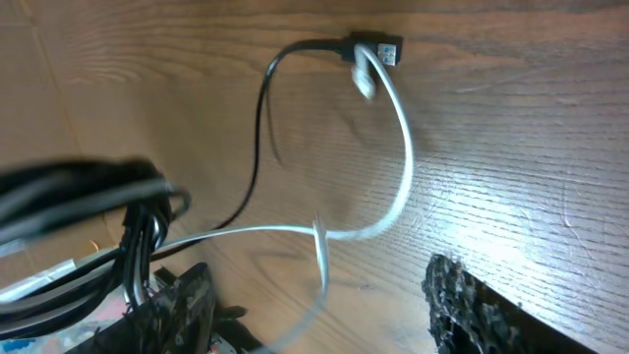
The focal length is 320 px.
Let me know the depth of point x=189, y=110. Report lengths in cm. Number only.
38.3
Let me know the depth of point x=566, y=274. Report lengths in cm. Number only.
17.2
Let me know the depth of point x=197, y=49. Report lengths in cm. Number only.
32.9
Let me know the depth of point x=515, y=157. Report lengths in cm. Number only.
16.9
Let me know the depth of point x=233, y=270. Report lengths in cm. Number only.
45.1
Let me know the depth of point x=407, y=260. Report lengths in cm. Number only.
24.0
